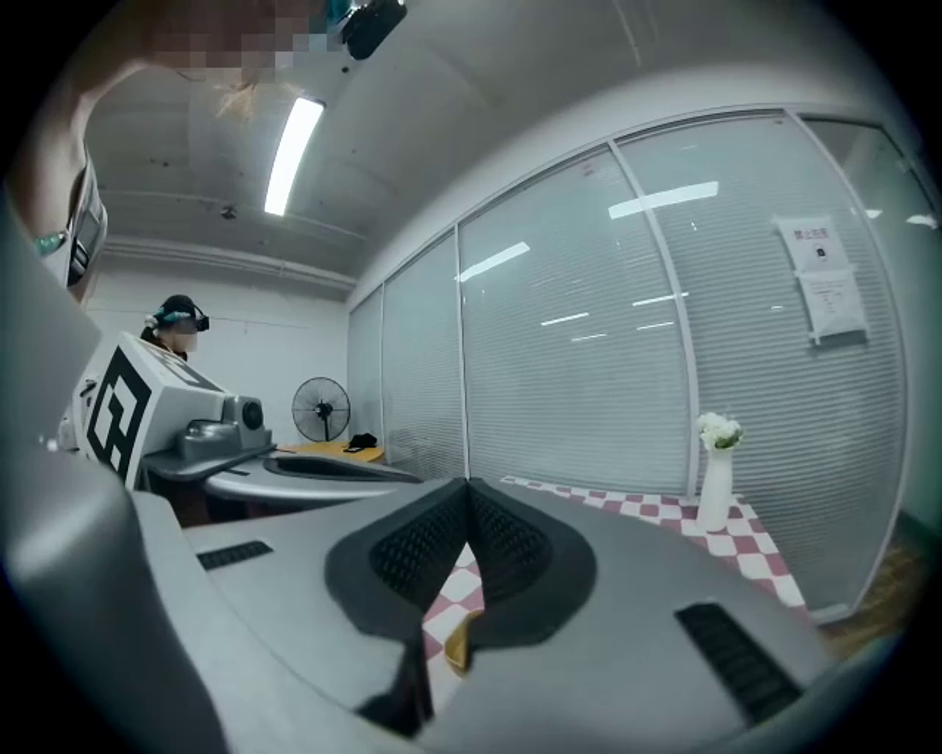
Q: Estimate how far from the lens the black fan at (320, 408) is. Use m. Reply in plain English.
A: It's about 2.360m away.
